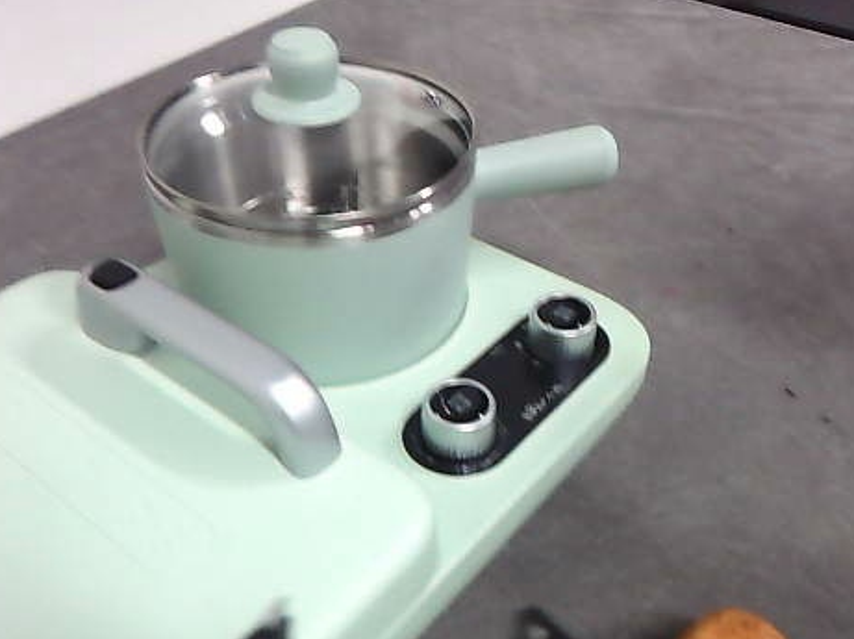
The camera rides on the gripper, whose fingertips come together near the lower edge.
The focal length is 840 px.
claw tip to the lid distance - 308 mm
